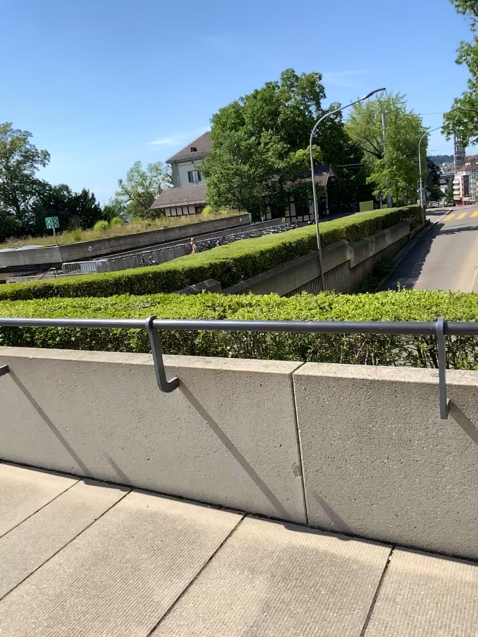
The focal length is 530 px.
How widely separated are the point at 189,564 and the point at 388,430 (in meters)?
1.07

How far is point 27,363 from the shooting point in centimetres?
336

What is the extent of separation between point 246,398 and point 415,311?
1180 millimetres

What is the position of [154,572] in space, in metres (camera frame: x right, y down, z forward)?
(-0.37, 1.15, 2.33)

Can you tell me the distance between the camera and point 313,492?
99.3 inches

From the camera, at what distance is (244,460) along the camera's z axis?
2.67 metres

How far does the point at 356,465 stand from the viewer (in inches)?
93.7

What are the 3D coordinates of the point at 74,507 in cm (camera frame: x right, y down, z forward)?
(-90, 108, 292)

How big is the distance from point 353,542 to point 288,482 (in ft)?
1.28

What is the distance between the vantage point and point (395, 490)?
232 centimetres

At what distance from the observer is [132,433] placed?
3.00m

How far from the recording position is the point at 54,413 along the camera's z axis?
129 inches

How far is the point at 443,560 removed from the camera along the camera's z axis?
2.22 metres

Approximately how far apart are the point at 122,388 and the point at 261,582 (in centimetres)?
125

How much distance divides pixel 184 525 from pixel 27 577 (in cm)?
74

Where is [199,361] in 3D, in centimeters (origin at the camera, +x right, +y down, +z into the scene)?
(-20, 25, 269)

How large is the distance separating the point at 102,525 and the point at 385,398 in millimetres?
1592

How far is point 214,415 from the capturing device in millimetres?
2682
